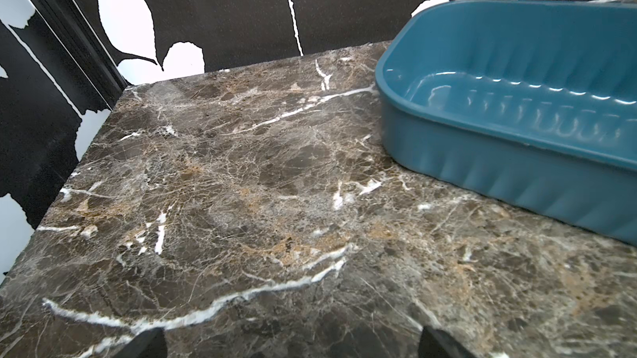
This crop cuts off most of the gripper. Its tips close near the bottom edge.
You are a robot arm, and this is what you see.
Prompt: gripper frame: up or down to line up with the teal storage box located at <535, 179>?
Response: up

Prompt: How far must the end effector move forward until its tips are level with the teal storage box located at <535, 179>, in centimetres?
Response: 7.9

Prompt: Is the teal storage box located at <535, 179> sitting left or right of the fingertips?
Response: right

